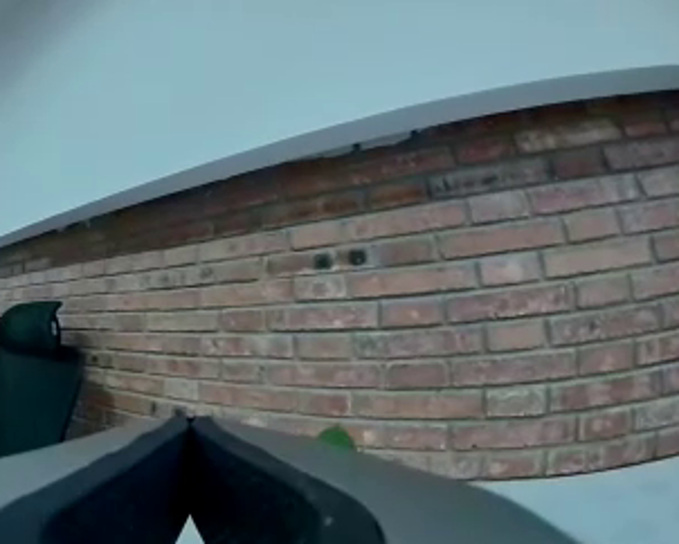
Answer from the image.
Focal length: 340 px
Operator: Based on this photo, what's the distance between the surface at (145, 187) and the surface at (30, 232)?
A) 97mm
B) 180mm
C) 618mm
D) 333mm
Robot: C)
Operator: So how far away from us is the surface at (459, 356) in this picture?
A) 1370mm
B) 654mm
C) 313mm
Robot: B)
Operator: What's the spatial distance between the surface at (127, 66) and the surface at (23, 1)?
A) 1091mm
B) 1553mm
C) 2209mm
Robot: B)
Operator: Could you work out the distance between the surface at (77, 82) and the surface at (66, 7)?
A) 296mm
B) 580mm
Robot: B)
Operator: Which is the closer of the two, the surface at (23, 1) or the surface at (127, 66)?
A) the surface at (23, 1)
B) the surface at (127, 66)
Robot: B)
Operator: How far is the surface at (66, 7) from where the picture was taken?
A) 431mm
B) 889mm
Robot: B)
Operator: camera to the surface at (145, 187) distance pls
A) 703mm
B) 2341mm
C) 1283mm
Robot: A)
